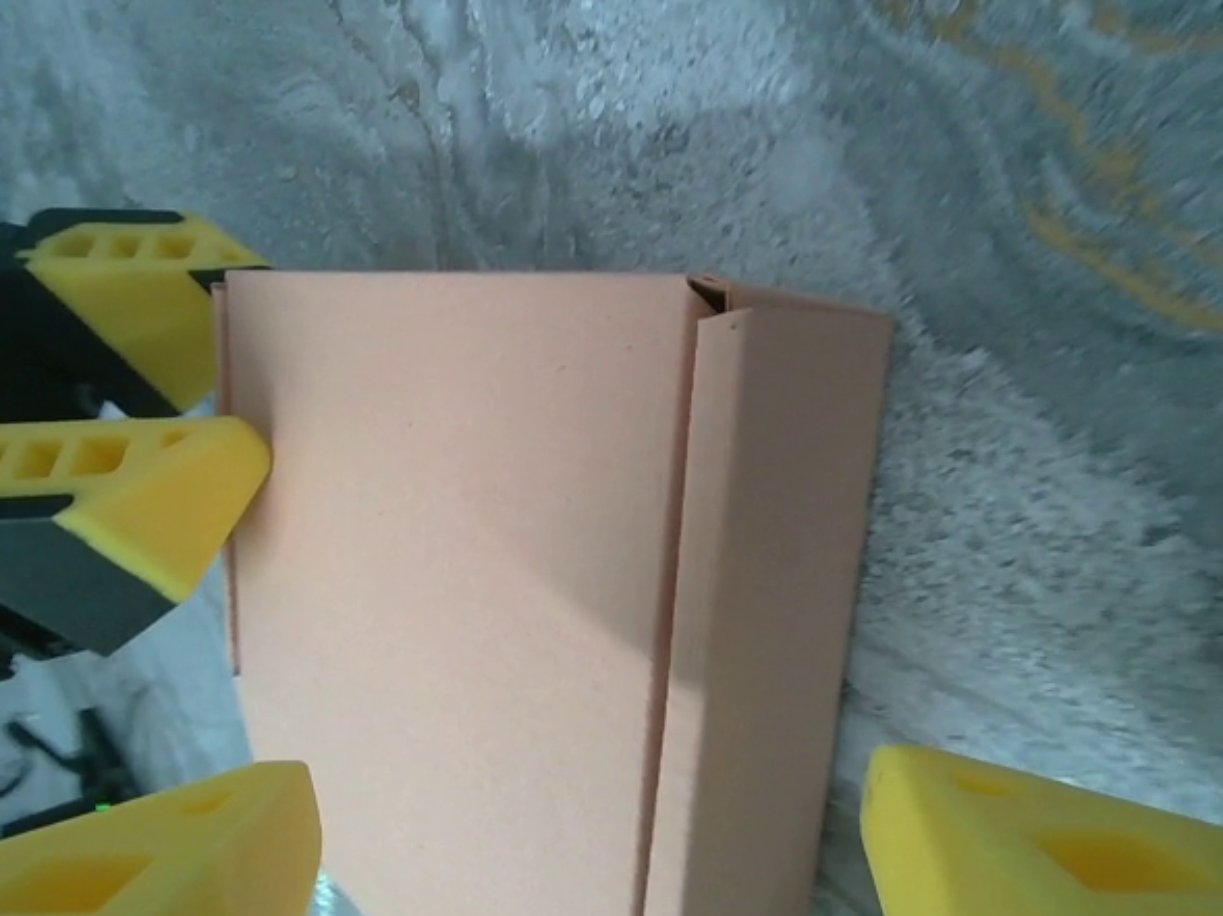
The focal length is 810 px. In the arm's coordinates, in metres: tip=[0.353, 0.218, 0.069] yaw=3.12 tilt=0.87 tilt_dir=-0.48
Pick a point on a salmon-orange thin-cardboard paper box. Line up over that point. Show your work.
Salmon-orange thin-cardboard paper box: at (551, 534)
Where the gripper would land: (667, 753)
Error right in the image ≈ -0.018 m
Error up in the image ≈ 0.027 m
Image right, in the arm's axes = (cos(yaw), sin(yaw)) = (cos(3.12), sin(3.12)) = (-1.000, 0.022)
Image up, in the arm's axes = (-sin(yaw), cos(yaw)) = (-0.022, -1.000)
Move = error right * image right + error up * image up = -0.018 * (-1.000, 0.022) + 0.027 * (-0.022, -1.000) = (0.017, -0.027) m
Target = tip + move = (0.353, 0.218) + (0.017, -0.027) = (0.370, 0.191) m
Distance to move = sqrt(0.017^2 + (-0.027)^2) = 0.032 m
Lined up already (within 0.02 m)? 0.032 >= 0.02, so no
